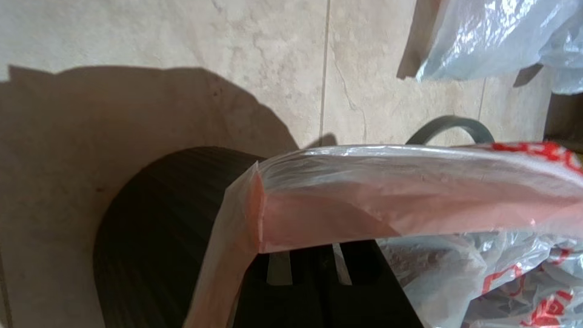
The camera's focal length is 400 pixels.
[INFO] extra camera distance the spot at pixel (559, 128) compared to the spot at pixel (93, 114): 0.446 m
[INFO] the spot at pixel (89, 265) observed depth: 0.320 m
[INFO] the spot at pixel (58, 11)-the spot at pixel (466, 200) closer to camera: the spot at pixel (466, 200)
[INFO] farther from camera (the spot at pixel (168, 162) vs the spot at pixel (376, 0)): the spot at pixel (376, 0)
